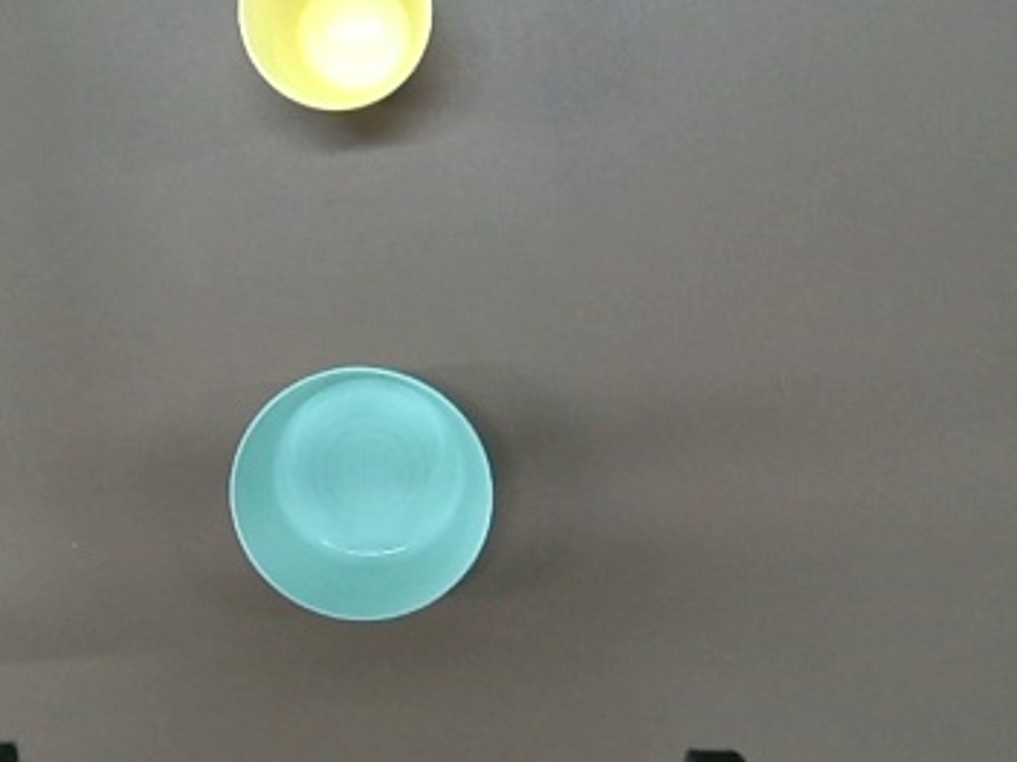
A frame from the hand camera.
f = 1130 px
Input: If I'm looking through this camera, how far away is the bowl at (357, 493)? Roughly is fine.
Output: The estimated depth of the bowl at (357, 493) from the camera is 55 cm.
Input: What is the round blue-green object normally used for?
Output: Holding food
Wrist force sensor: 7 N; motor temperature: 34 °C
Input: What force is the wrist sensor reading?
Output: The wrist force sensor reads 7 N.
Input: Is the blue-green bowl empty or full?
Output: Empty
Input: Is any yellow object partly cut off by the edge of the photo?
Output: Yes, at the top edge
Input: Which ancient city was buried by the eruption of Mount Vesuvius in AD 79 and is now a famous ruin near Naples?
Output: The city was Pompeii.
